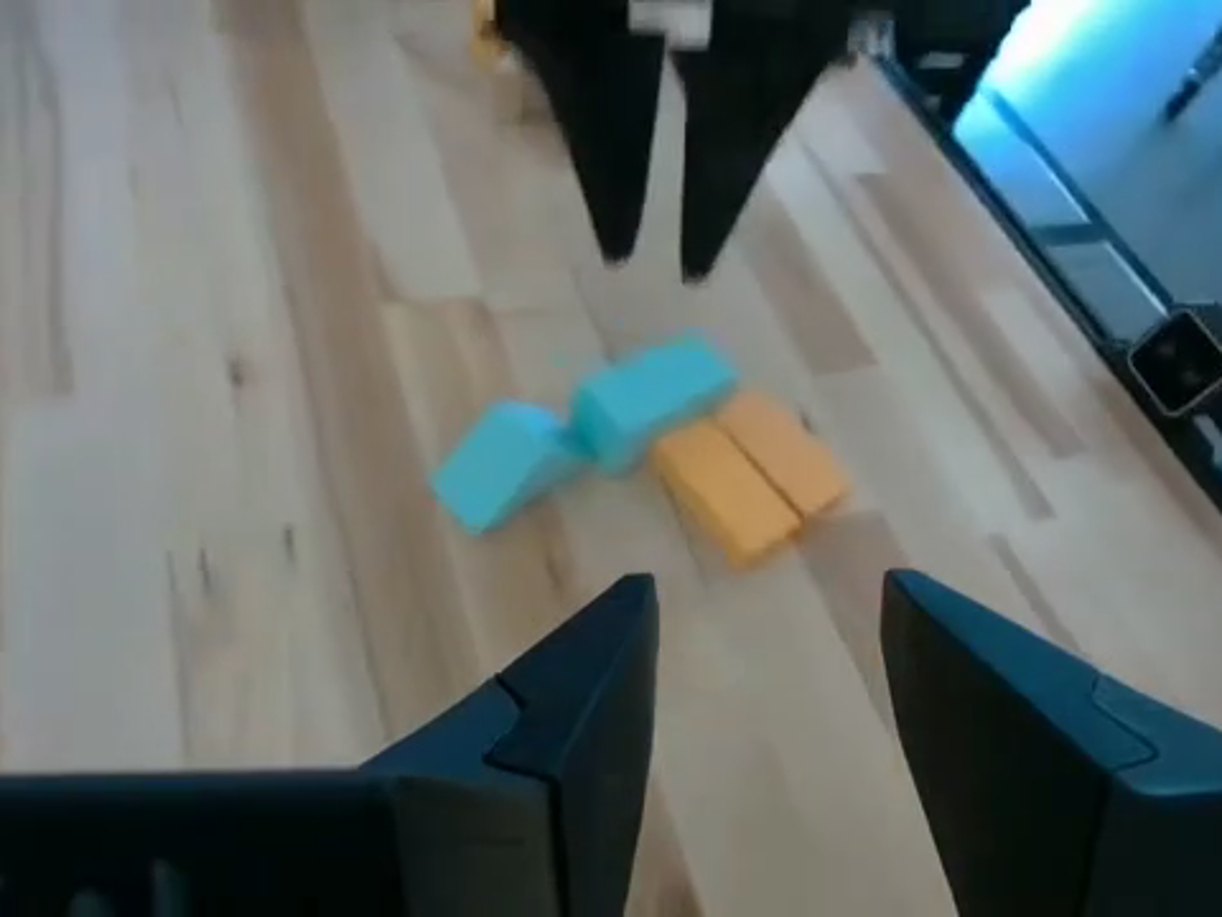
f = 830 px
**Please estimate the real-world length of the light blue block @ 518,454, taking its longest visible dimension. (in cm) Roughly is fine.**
About 5 centimetres.

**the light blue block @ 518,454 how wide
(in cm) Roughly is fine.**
About 3 centimetres.

